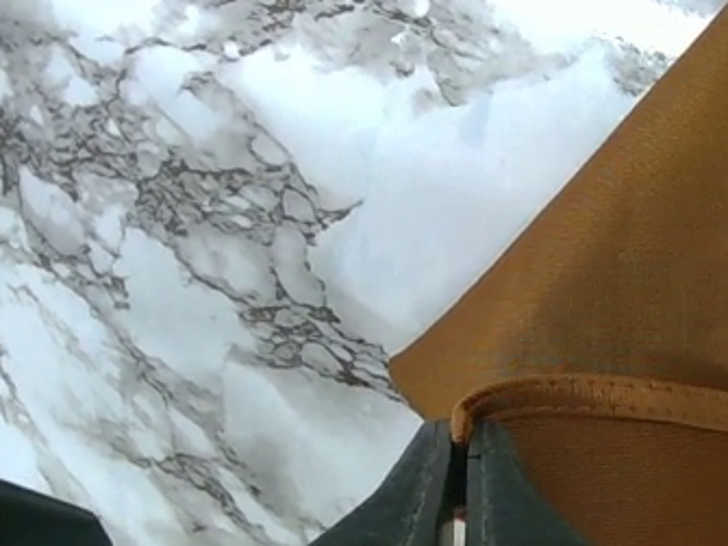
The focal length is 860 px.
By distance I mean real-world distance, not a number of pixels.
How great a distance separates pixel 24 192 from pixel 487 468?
0.263 meters

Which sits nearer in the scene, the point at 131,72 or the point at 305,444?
the point at 305,444

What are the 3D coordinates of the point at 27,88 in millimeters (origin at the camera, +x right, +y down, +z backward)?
(-115, -63, -320)

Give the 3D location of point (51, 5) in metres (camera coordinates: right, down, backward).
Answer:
(-0.101, -0.087, -0.303)

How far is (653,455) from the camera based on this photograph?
0.574 feet

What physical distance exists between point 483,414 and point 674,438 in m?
0.046

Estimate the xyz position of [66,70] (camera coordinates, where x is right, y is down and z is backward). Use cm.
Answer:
(-9.7, -6.6, -30.4)

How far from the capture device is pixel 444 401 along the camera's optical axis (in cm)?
20.1

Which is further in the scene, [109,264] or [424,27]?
[109,264]

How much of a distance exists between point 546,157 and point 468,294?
36mm

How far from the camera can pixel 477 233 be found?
8.28 inches

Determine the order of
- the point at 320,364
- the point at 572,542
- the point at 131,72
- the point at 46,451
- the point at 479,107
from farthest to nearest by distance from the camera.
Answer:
the point at 46,451 > the point at 131,72 > the point at 320,364 > the point at 479,107 > the point at 572,542

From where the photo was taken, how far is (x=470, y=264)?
0.213 meters

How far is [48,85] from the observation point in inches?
12.28

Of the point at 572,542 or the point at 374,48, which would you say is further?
the point at 374,48

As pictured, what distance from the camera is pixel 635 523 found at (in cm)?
17.7

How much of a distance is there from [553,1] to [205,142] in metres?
0.120

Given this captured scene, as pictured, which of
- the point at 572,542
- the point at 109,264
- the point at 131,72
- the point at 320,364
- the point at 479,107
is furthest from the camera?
the point at 109,264

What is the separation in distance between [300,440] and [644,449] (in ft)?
0.388

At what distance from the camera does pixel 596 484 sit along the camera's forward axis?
178mm

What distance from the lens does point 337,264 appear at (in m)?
0.241

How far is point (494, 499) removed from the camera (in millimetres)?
102

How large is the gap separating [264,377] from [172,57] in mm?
99
